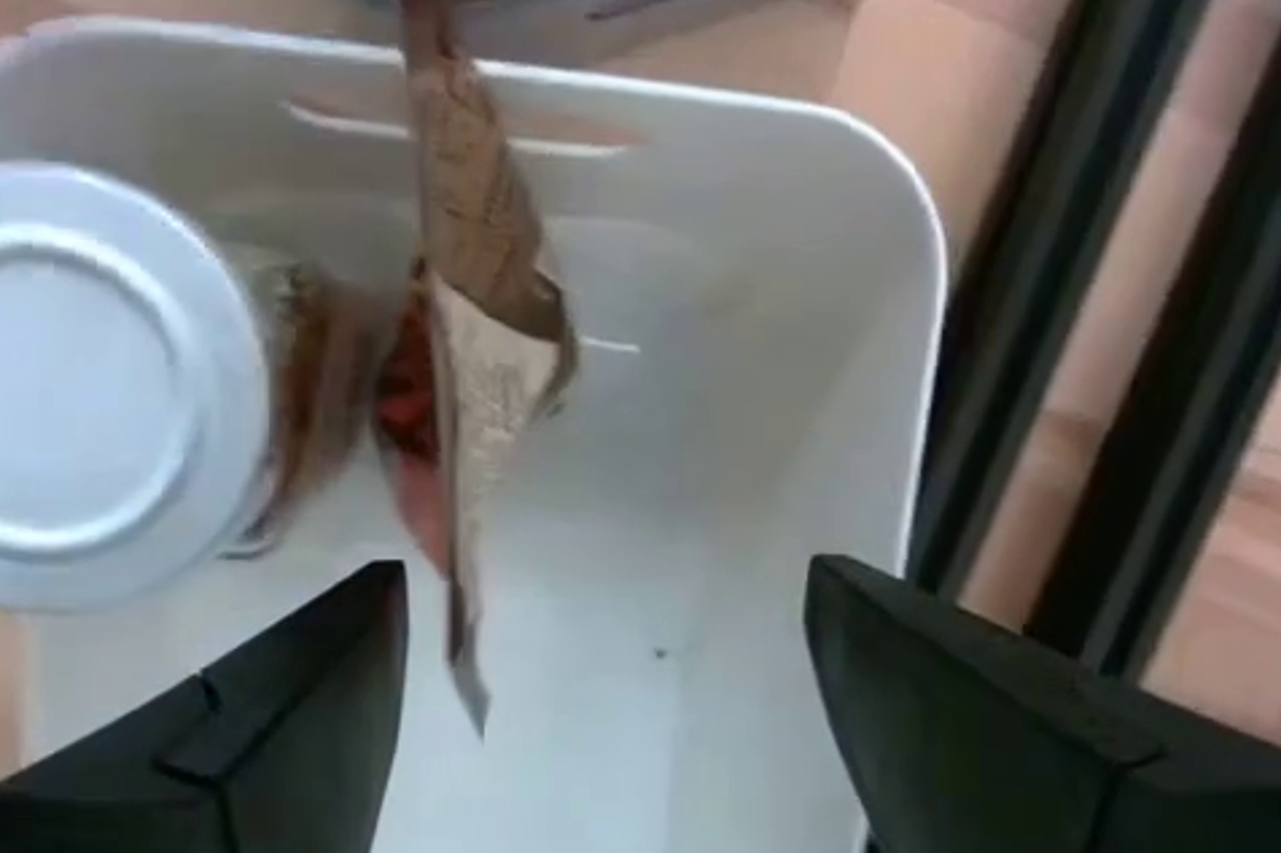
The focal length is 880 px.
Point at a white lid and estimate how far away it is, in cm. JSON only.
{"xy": [28, 383], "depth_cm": 8.5}
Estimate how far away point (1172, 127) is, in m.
0.210
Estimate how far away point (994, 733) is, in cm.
7.6
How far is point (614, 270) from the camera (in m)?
0.193
